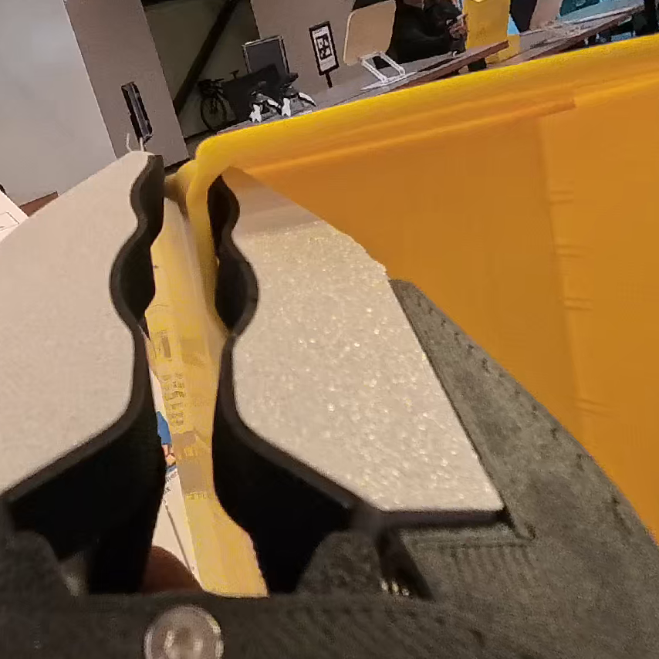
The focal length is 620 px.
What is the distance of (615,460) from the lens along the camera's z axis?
28.0 centimetres

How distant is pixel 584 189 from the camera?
0.24 meters

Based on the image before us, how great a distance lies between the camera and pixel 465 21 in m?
3.20

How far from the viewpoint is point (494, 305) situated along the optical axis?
25.3 cm

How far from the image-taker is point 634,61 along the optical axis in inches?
7.13

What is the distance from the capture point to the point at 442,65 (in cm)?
277.7

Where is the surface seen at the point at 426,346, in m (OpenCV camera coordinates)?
(0.011, 0.000, 0.088)

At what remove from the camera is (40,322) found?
7.9cm

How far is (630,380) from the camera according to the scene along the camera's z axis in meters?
0.27

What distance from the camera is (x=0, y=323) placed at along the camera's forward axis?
78 mm

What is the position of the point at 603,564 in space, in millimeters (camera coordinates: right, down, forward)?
(24, 20, 71)
